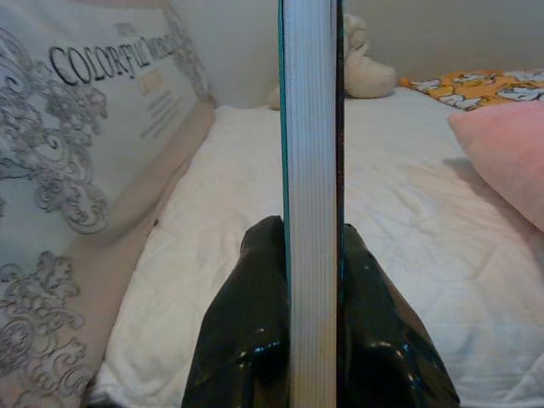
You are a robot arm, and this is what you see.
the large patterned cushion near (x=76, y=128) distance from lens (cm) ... 50.2
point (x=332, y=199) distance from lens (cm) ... 6.5
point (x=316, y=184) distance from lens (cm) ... 6.5
